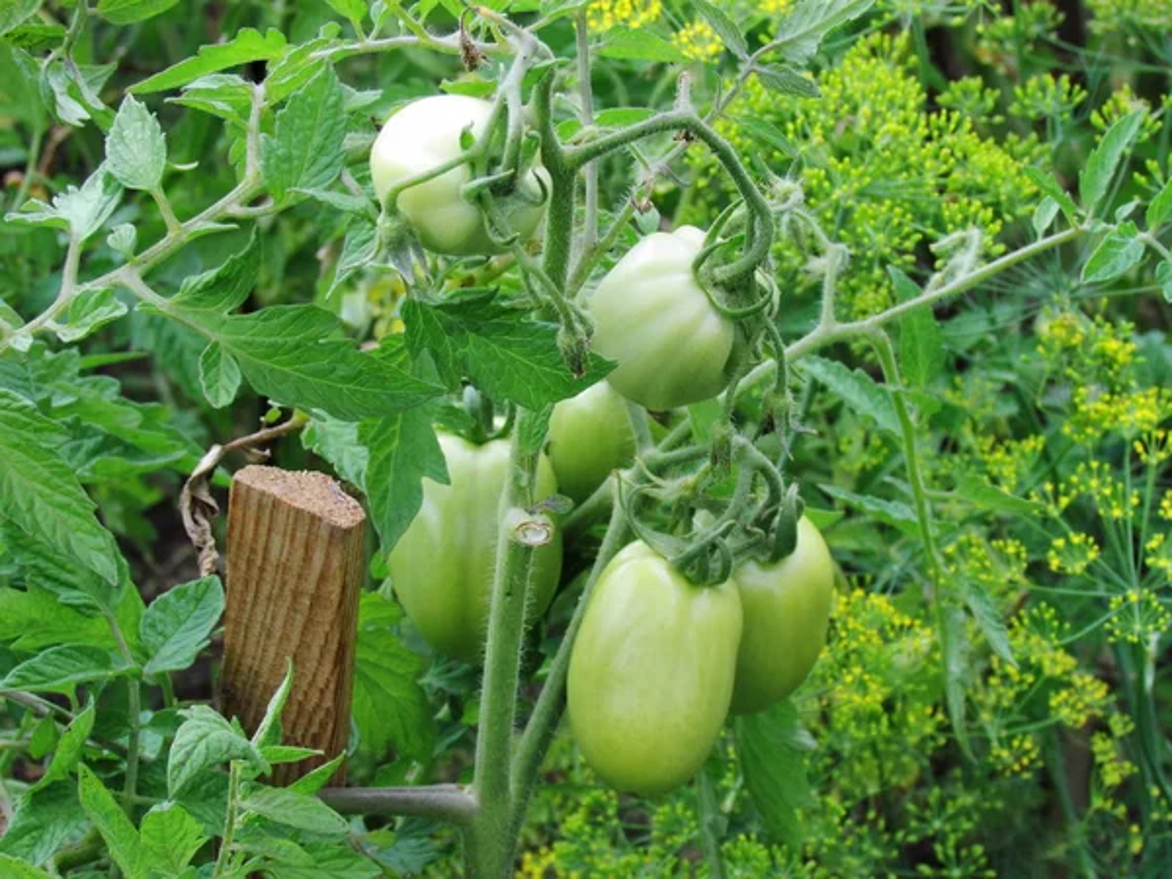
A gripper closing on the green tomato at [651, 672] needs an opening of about 2.0 in.
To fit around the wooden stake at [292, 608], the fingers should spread 1.6 in.
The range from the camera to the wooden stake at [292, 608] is 29.5 in.
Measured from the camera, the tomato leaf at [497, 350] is 26.0 in away.
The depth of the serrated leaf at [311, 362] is 26.0 in.
